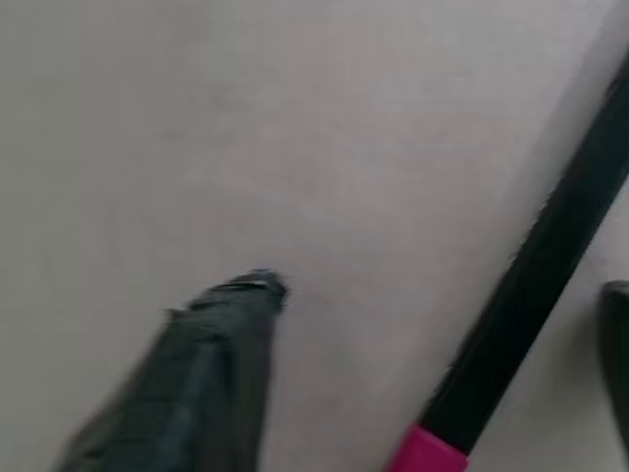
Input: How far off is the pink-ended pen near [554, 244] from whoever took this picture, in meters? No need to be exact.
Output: 0.10 m
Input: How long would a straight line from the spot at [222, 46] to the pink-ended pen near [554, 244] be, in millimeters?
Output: 64 mm
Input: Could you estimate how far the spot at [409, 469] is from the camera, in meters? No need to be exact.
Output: 0.09 m
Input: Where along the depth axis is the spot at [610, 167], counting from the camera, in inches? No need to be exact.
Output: 4 in
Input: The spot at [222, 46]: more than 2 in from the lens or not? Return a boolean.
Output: true
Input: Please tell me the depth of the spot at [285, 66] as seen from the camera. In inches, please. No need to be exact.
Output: 4 in
